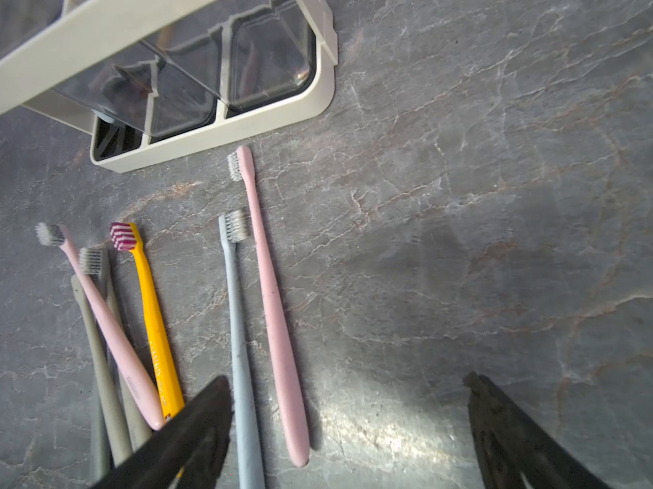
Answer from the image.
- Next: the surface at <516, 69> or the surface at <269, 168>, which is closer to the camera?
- The surface at <516, 69>
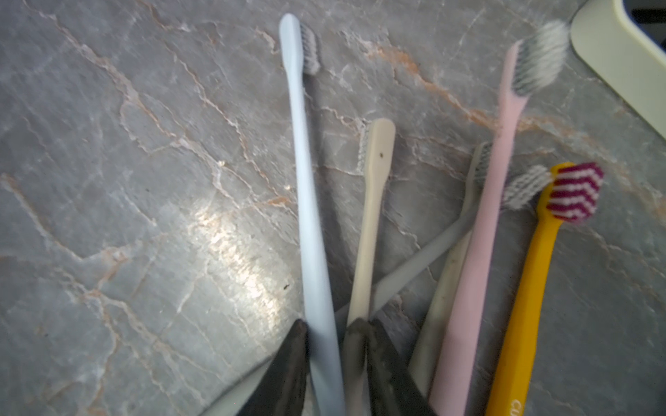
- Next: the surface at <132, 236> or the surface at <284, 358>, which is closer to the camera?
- The surface at <284, 358>
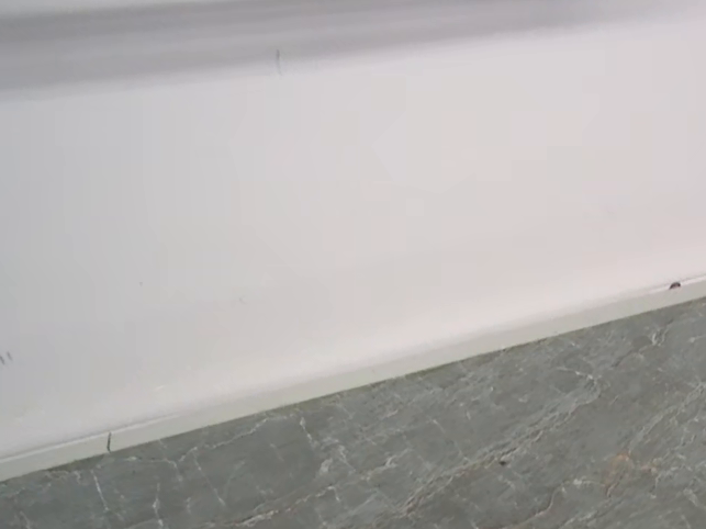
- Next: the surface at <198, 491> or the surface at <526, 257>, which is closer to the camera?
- The surface at <198, 491>
